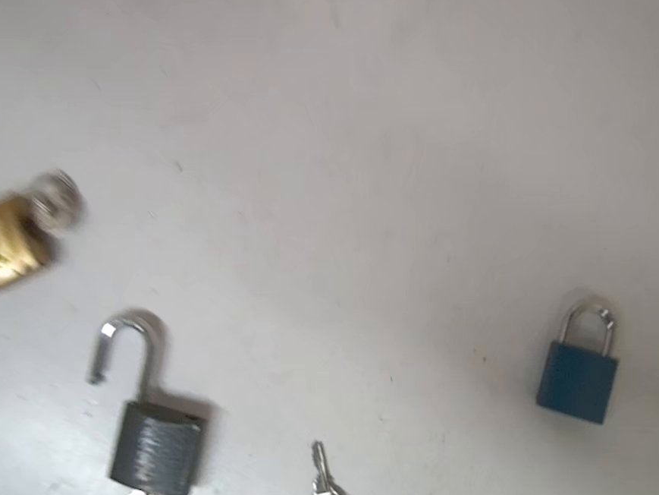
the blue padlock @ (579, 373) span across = 2.6 centimeters
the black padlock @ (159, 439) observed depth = 19.4 centimeters
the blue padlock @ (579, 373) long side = 4.4 centimeters
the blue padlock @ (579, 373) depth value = 19.4 centimeters
